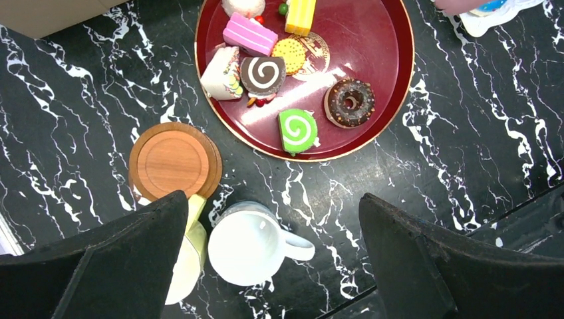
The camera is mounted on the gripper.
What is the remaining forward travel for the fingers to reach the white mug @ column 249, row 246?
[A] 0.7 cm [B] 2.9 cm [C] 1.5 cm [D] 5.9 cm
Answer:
[D]
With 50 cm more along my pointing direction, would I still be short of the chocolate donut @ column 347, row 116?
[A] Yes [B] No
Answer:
[B]
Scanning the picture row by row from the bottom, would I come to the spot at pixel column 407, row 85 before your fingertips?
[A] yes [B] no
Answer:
[B]
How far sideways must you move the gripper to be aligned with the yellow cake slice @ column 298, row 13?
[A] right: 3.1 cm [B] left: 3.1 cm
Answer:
[A]
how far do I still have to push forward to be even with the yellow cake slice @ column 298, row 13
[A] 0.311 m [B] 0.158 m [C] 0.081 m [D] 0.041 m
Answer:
[A]
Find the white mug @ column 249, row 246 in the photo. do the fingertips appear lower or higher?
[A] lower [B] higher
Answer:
[B]
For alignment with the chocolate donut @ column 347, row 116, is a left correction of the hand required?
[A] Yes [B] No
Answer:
[B]
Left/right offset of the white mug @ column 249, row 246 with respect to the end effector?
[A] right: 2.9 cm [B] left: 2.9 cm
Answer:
[B]
